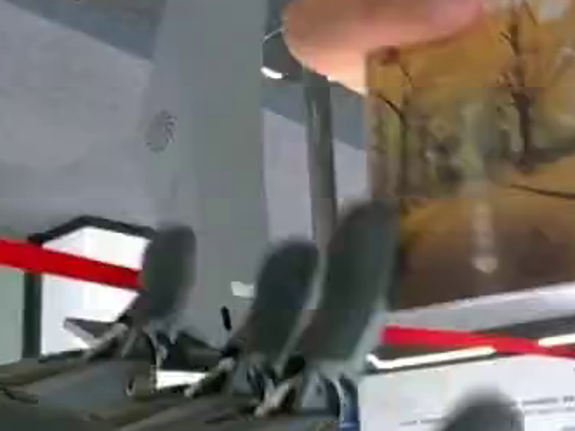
what is distance of the point at x=247, y=145 to the camera
Measure in cm. Leave out the unit.
164
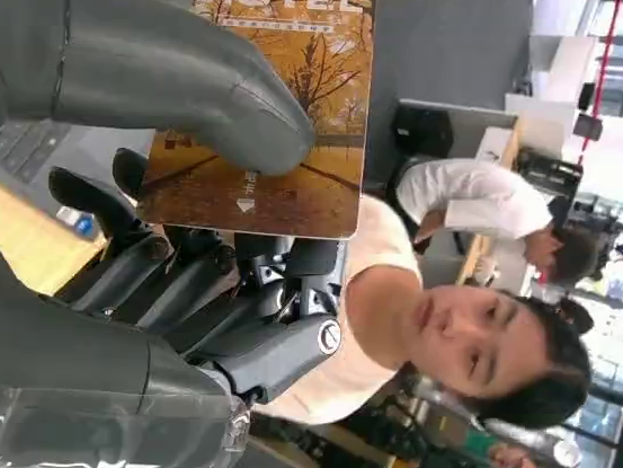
what is distance of the point at x=418, y=196 to the camera
Measure in cm. Leave out the unit.
217
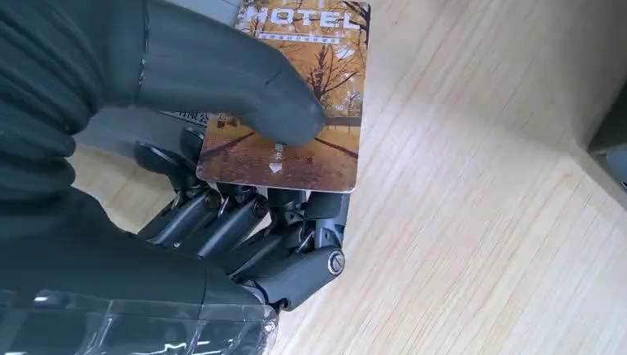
what is distance of the point at x=506, y=325 to the camera
Measure in cm. Leave out the unit.
26
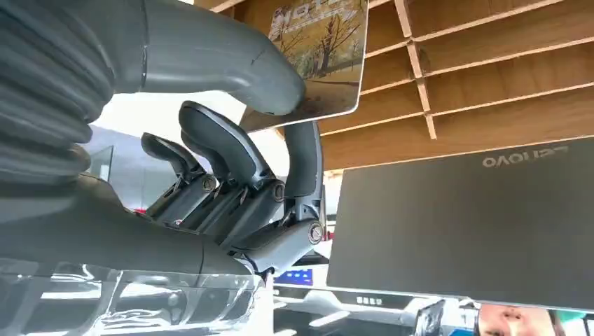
what is distance of the point at x=530, y=57 to the camera
Measure in cm. Leave out the unit.
17
